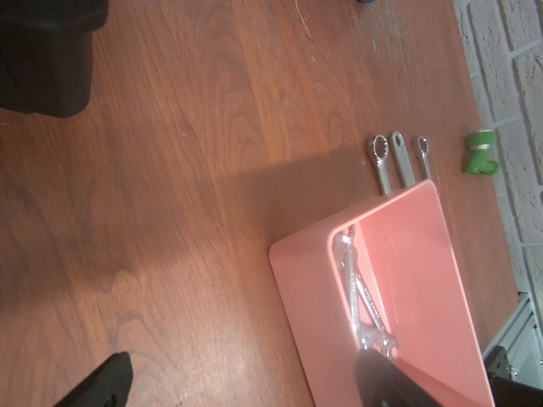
Left of the end effector or right of it, where's the small open-end wrench at (377, 150)?
[1] left
[2] right
Answer: 2
If the hand keeps moving straight where it points, how far until the fingertips are level with the small open-end wrench at (377, 150)?
[1] 269 millimetres
[2] 134 millimetres
Answer: 1
How far left/right must the TCP travel to sit in line with the pink storage box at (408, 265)?
[1] 176 millimetres to the right
[2] 176 millimetres to the left
Answer: 1
Give the depth of the pink storage box relative to the camera.
[1] 994 millimetres
[2] 512 millimetres
[3] 136 millimetres
[4] 264 millimetres
Answer: 4
